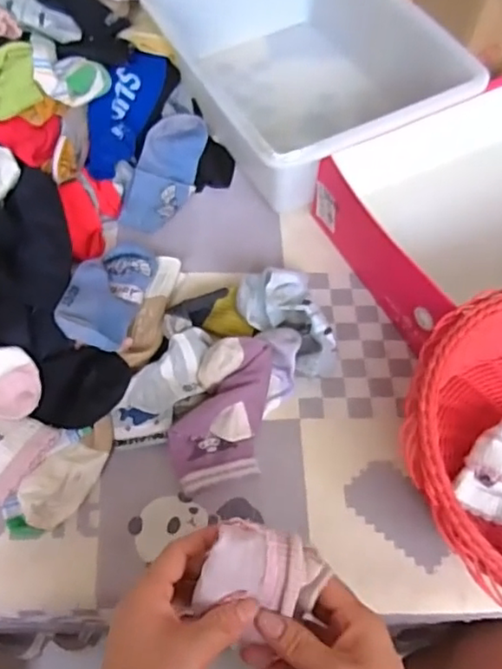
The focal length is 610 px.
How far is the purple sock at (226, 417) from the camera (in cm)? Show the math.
Opposite edges: (228, 337), (206, 488)
True size ≈ 14.4 cm
Size in pixels = √((228 - 206)² + (488 - 337)²) = 153 px
Distance = focal length · true size / size in pixels = 610 · 14.4 / 153 = 57.4 cm
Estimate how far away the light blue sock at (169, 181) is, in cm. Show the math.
Opposite edges: (191, 114), (142, 233)
True size ≈ 15.5 cm
Size in pixels = √((191 - 142)² + (233 - 114)²) = 129 px
Distance = focal length · true size / size in pixels = 610 · 15.5 / 129 = 73.3 cm
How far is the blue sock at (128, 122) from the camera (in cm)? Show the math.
Opposite edges: (148, 54), (91, 175)
True size ≈ 15.7 cm
Size in pixels = √((148 - 91)² + (175 - 54)²) = 134 px
Distance = focal length · true size / size in pixels = 610 · 15.7 / 134 = 71.5 cm
